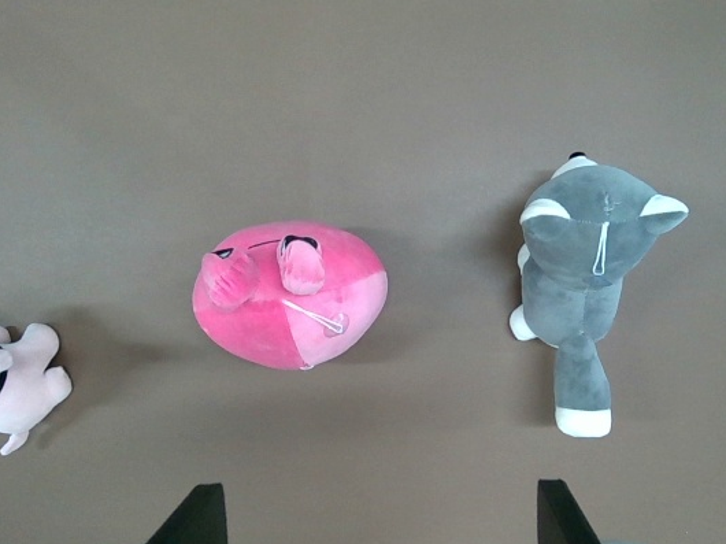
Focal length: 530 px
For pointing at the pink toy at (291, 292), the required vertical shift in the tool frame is up.
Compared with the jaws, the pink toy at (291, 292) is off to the left.
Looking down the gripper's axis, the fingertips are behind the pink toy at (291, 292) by 0.29 meters.
